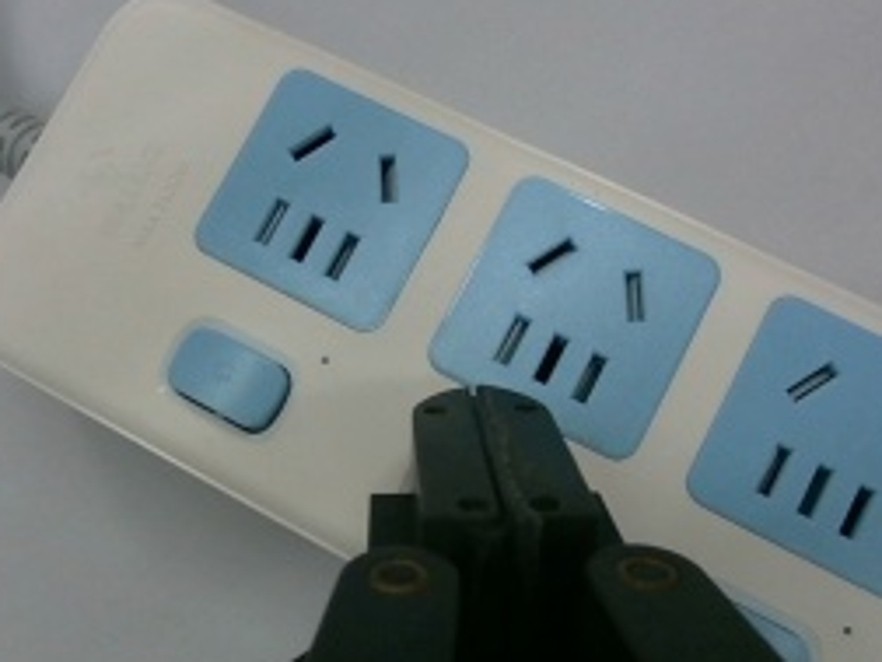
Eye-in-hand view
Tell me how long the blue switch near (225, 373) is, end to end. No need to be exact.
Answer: 2 centimeters
